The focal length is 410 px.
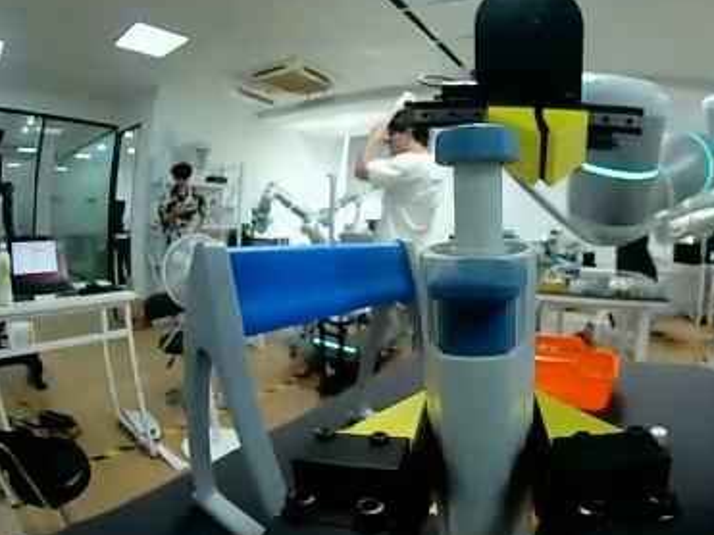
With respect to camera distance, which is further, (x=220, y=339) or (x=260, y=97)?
(x=260, y=97)

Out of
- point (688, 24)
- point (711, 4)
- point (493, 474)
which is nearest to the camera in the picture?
point (493, 474)

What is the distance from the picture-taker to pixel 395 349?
3.220 meters

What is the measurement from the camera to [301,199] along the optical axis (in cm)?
625.7

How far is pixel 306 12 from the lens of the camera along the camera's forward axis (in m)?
2.676

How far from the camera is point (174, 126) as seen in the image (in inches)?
174.48

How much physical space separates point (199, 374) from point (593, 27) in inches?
129.23

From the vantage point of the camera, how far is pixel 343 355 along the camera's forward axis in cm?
273.9

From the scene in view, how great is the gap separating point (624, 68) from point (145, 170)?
205.26 inches

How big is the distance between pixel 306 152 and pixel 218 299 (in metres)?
6.305

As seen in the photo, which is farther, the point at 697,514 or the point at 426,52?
the point at 426,52

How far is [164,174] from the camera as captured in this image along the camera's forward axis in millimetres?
4406

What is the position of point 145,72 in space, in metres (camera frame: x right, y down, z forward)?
(-2.533, -2.021, 3.764)

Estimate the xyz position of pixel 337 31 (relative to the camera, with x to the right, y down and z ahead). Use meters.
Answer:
(-0.275, -1.917, 3.007)

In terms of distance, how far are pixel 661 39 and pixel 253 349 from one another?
4.140 meters

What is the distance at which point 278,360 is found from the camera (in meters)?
3.072

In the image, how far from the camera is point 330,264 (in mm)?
395

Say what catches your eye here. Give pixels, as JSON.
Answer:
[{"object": "pipette", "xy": [480, 308]}]
